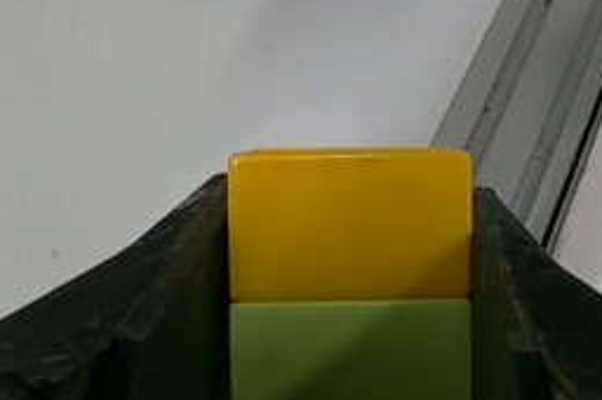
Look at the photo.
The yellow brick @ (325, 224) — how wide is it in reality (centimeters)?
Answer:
1.9 cm
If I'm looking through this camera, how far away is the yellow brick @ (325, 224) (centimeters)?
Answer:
12.1 cm
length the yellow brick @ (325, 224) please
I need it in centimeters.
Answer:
3.2 cm
